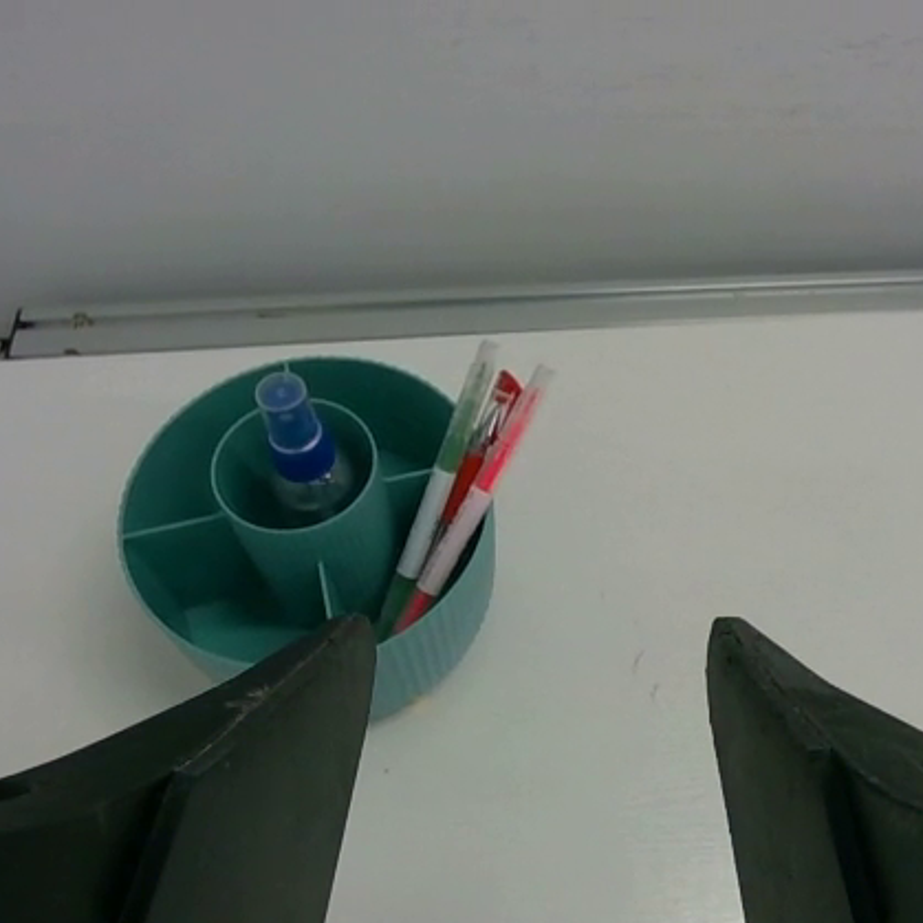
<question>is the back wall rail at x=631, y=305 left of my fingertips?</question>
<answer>No.</answer>
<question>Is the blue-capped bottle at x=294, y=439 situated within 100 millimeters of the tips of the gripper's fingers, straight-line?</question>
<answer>No.</answer>
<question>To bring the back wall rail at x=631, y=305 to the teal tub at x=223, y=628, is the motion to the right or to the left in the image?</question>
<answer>Left.</answer>
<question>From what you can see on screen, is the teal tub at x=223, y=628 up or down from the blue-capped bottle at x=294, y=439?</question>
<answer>Down.</answer>
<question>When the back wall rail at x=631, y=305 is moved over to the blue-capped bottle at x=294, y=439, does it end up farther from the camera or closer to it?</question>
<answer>Closer.</answer>
